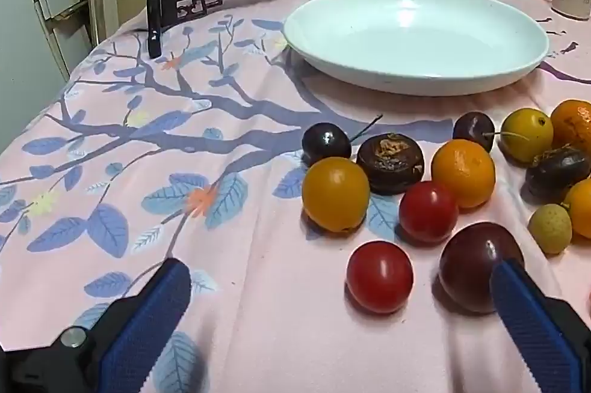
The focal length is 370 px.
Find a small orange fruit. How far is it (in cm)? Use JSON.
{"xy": [464, 167], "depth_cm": 18.8}
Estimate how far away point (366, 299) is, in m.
0.15
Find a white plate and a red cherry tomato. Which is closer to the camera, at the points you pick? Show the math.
White plate: pixel (414, 40), depth ~ 36.6 cm
Red cherry tomato: pixel (380, 271), depth ~ 14.8 cm
Comparison: 14.8 < 36.6
Closer to the camera: red cherry tomato
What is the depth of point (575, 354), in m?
0.06
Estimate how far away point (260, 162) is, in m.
0.23
